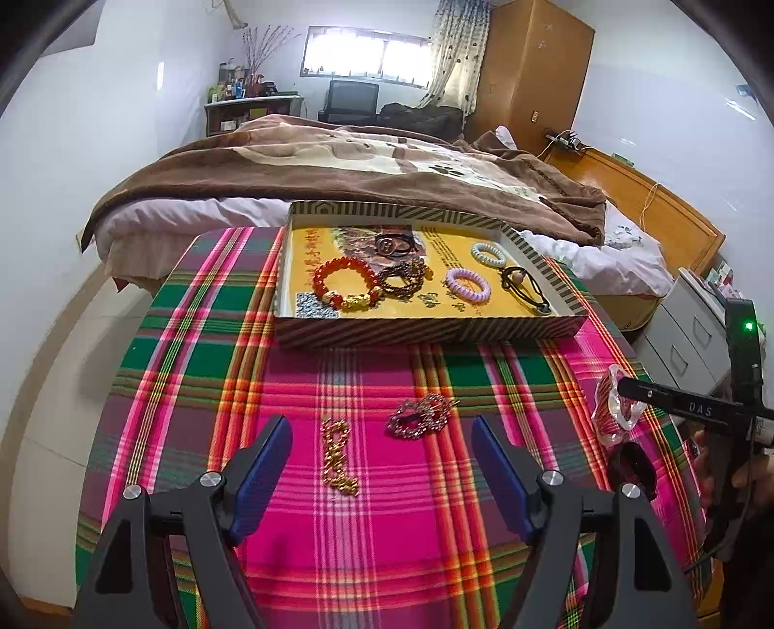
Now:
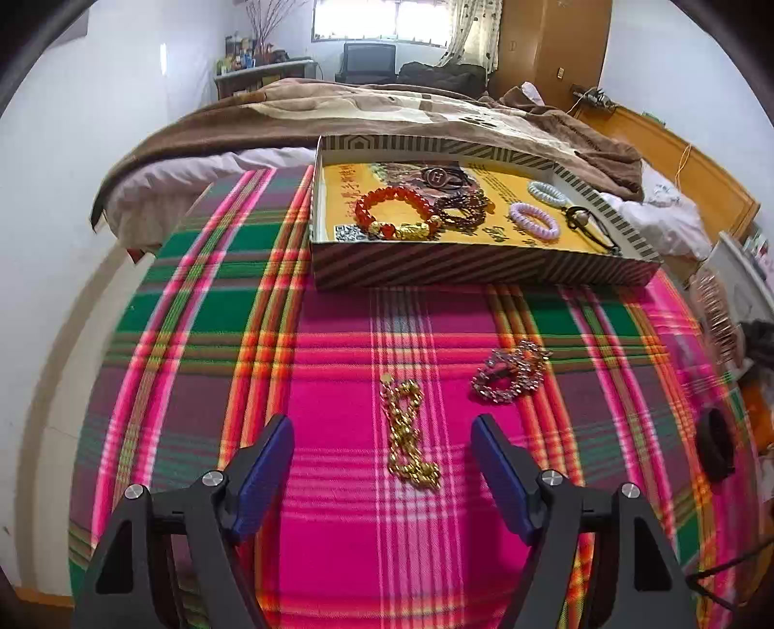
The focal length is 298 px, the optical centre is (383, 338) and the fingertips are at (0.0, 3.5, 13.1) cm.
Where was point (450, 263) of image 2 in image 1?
[382, 331]
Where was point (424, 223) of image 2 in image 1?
[367, 294]
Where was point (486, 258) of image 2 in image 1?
[411, 327]
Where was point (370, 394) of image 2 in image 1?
[313, 428]
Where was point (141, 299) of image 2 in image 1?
[140, 341]
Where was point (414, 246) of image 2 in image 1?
[352, 321]
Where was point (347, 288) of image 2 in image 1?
[302, 348]
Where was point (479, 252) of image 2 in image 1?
[405, 322]
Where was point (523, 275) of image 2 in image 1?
[444, 338]
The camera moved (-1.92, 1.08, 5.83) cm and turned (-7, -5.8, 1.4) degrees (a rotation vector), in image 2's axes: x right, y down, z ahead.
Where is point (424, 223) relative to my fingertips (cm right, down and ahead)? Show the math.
Match in image 1: (367, 294)
Lens distortion: too large to triangulate
Estimated depth ≈ 20.2 cm
Right of the camera ≈ 3.0 cm
Down from the camera ≈ -8.3 cm
From the fingertips = (right, down, depth) - fingertips = (3.0, -8.3, 20.2) - (0.0, 3.5, 13.1) = (3.0, -11.8, 7.1) cm
Between the fingers? no
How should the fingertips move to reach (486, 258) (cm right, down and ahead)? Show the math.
Match in image 1: (411, 327)
Lens distortion: too large to triangulate
Estimated depth ≈ 16.6 cm
Right of the camera ≈ 6.1 cm
Down from the camera ≈ -4.8 cm
From the fingertips = (right, down, depth) - fingertips = (6.1, -4.8, 16.6) - (0.0, 3.5, 13.1) = (6.1, -8.3, 3.5) cm
Between the fingers? no
